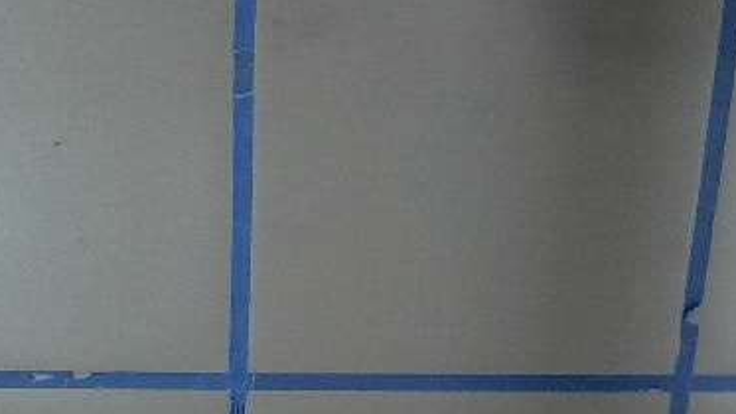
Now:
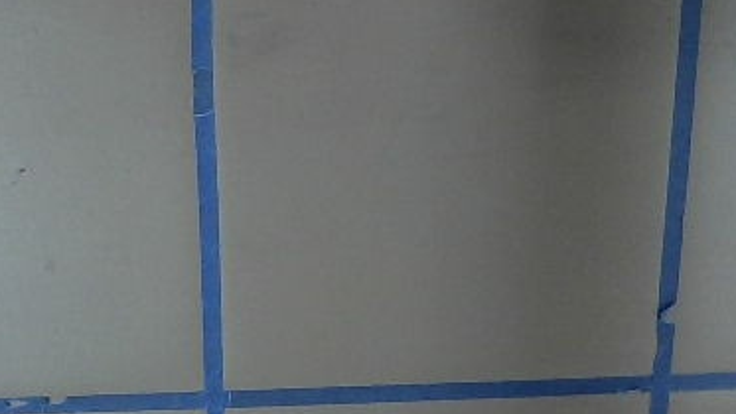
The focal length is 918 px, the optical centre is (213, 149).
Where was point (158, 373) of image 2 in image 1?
[183, 353]
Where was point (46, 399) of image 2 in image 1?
[70, 373]
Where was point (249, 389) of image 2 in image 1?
[273, 372]
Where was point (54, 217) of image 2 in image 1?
[87, 192]
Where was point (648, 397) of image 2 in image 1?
[668, 396]
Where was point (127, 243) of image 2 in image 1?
[159, 221]
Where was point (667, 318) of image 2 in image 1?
[692, 318]
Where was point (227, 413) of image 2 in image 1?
[250, 395]
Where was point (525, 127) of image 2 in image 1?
[562, 122]
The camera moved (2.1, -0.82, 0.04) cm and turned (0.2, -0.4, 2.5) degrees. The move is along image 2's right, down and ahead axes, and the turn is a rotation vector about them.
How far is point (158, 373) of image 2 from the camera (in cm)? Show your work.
Match in image 1: (183, 353)
Lens distortion: small
Corrected for the turn = (183, 353) rotated by (-0.2, 0.4, -2.5) degrees = (198, 357)
Shift in x = 198 − 158 = 40 px
Pixels from centre = 198 − 213 = -15 px
Depth = (focal length × move right − pixels from centre × move ahead) ÷ shift = (918 × 2.1 − (-15) × 0.04) ÷ 40 = (1927.8 − (-0.6)) ÷ 40 = 1928.4 ÷ 40 = 48.2 cm
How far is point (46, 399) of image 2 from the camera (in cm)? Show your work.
Match in image 1: (70, 373)
Lens distortion: small
Corrected for the turn = (70, 373) rotated by (-0.2, 0.4, -2.5) degrees = (86, 382)
Shift in x = 86 − 46 = 40 px
Pixels from centre = 86 − 213 = -127 px
Depth = (focal length × move right − pixels from centre × move ahead) ÷ shift = (918 × 2.1 − (-127) × 0.04) ÷ 40 = (1927.8 − (-5.08)) ÷ 40 = 1932.88 ÷ 40 = 48.3 cm
